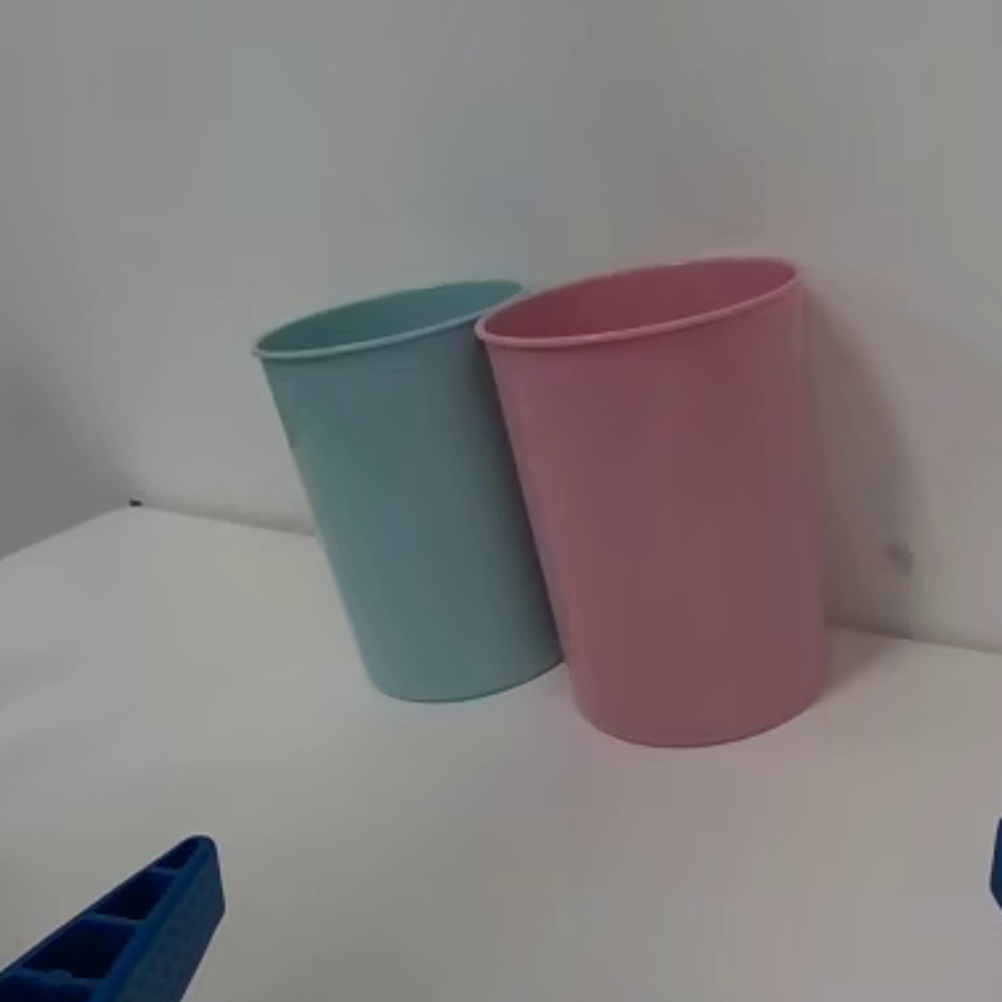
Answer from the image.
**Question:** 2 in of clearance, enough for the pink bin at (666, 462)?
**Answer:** no

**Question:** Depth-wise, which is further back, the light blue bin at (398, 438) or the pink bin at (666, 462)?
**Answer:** Farther: the light blue bin

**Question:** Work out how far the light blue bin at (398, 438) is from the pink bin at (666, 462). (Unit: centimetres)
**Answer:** The distance is about 16.1 cm.

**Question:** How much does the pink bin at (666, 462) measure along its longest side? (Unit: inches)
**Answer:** Approximately 10.4 in.

